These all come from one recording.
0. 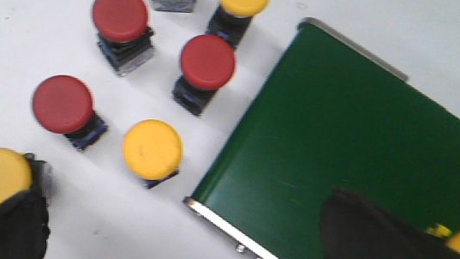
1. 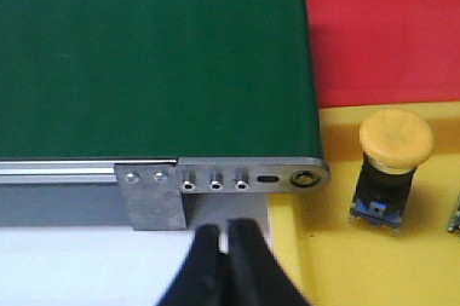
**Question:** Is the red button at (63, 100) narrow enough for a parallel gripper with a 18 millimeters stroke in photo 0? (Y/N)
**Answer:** N.

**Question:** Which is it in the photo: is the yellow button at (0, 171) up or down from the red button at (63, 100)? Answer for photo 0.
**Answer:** Down.

